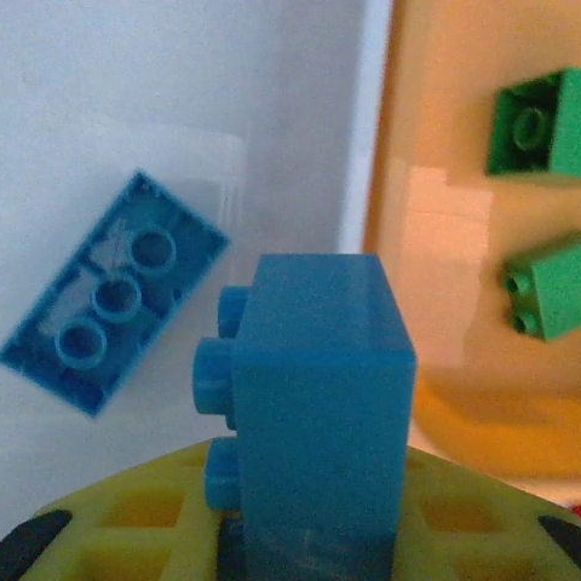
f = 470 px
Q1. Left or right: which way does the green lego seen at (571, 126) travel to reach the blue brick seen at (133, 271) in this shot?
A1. left

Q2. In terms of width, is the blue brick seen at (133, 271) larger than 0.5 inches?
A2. yes

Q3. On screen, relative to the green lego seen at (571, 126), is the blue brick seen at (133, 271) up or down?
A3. down

